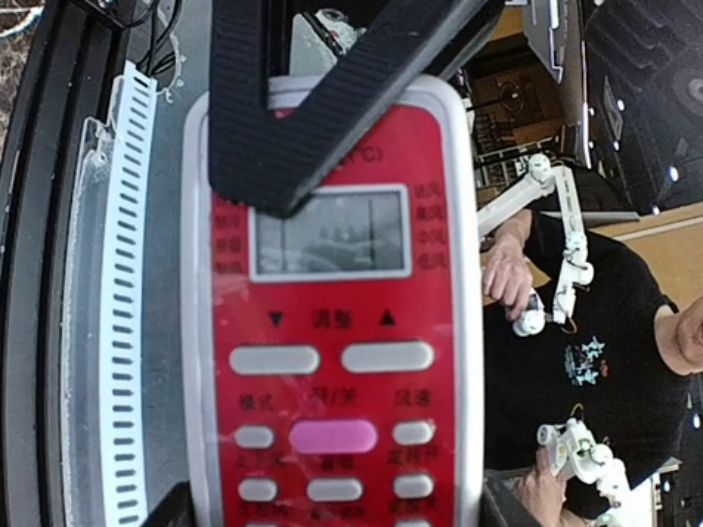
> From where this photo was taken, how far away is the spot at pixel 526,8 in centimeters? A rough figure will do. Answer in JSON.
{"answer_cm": 72}
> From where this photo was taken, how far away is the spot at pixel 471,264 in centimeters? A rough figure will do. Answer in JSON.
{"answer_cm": 9}
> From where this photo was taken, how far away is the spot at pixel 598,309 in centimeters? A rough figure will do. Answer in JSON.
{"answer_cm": 88}
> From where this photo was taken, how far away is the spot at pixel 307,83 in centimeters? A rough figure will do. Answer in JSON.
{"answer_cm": 8}
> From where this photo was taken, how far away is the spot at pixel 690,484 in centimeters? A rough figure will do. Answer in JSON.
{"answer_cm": 447}
